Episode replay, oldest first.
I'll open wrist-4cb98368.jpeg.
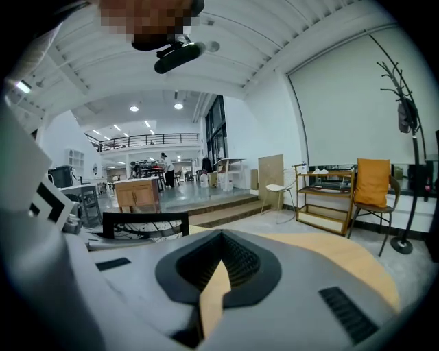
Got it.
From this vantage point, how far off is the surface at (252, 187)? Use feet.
roughly 7.8 feet

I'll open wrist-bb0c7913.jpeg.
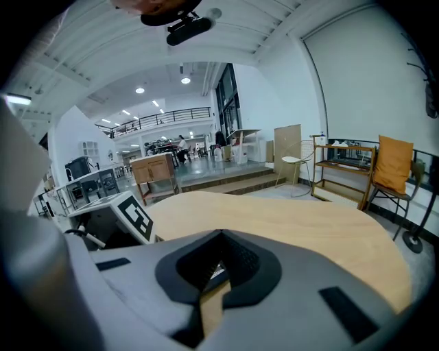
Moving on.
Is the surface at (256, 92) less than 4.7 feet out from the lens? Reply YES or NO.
NO

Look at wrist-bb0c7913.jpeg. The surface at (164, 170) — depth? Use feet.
roughly 4.6 feet

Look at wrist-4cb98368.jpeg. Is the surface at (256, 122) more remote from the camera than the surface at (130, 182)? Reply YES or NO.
YES

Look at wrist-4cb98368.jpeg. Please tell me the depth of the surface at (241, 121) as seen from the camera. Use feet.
roughly 8.4 feet

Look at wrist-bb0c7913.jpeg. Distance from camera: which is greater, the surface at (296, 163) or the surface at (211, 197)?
the surface at (296, 163)

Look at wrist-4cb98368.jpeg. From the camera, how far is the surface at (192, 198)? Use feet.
roughly 6.5 feet

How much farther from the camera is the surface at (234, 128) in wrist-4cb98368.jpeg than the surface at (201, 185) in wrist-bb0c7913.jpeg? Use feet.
4.3 feet

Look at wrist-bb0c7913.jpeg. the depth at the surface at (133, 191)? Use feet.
roughly 5.6 feet

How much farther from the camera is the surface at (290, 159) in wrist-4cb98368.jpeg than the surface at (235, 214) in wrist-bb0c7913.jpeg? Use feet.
3.7 feet

